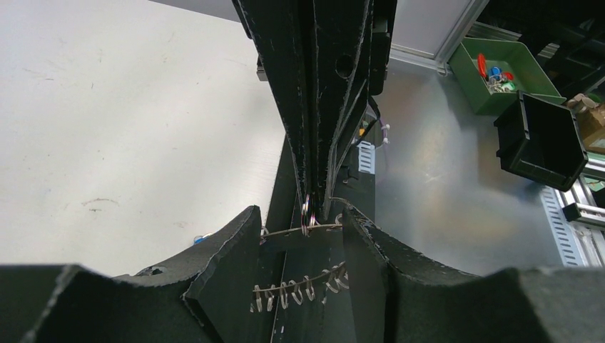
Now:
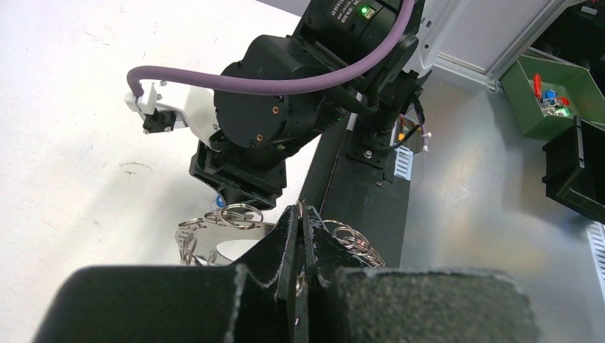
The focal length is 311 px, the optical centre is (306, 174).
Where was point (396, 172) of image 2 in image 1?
[360, 168]
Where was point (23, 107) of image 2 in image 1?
out of view
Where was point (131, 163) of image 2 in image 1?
[95, 200]
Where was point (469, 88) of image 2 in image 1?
[421, 74]
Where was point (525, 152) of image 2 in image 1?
[478, 130]
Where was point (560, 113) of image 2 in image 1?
[506, 87]
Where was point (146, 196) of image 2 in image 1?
[115, 231]
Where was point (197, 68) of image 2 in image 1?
[149, 92]
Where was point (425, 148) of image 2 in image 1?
[385, 140]
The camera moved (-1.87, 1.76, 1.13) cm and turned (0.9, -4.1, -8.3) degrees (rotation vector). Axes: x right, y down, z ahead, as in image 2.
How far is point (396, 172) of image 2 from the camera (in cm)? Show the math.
In image 1: (360, 168)
Lens distortion: small
Without the rotation = (360, 168) rotated by (-0.9, 4.1, 8.3) degrees = (383, 182)
Shift in x = 383 - 396 = -13 px
Pixels from centre = 383 - 306 = 77 px
Depth = (focal length * move right - pixels from centre * move ahead) / shift = (311 * (-1.87) - 77 * 1.13) / (-13) = (-581.57 - 87.01) / (-13) = -668.58 / (-13) = 51.4 cm
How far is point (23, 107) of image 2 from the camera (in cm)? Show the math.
In image 1: out of view, so can't triangulate
Depth ~ 43.7 cm
